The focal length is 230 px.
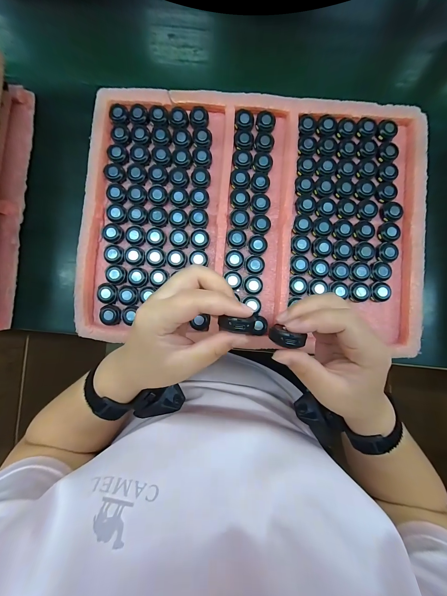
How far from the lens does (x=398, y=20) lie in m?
0.767

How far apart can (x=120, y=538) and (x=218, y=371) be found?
22.5 cm

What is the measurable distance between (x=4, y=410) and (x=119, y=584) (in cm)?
65.6

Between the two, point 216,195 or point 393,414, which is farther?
point 216,195

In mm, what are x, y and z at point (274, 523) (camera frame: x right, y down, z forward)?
(40, 180, 183)

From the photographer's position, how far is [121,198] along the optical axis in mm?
345

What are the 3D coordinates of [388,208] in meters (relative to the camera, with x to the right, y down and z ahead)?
(0.248, -0.134, 0.345)

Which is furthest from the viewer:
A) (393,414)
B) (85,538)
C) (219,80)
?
(219,80)

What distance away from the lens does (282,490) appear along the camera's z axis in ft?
0.659

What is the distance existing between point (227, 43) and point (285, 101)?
0.975 m

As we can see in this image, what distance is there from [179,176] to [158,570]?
41.0 centimetres

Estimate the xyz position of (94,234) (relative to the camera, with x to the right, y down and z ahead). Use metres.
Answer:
(-0.194, -0.096, 0.344)

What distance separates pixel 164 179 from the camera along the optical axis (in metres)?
0.348

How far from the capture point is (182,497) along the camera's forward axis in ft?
0.601

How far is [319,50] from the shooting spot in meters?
0.904

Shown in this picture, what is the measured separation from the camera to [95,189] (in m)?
0.343

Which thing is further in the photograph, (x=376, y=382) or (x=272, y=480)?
(x=272, y=480)

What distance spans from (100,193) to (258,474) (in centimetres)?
41.0

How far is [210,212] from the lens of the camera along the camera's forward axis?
353 mm

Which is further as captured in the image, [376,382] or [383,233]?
[383,233]

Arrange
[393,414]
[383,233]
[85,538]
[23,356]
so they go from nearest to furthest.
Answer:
[85,538] → [393,414] → [383,233] → [23,356]

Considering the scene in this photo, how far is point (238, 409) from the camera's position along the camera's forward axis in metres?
0.294

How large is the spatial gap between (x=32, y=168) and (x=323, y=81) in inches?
46.63
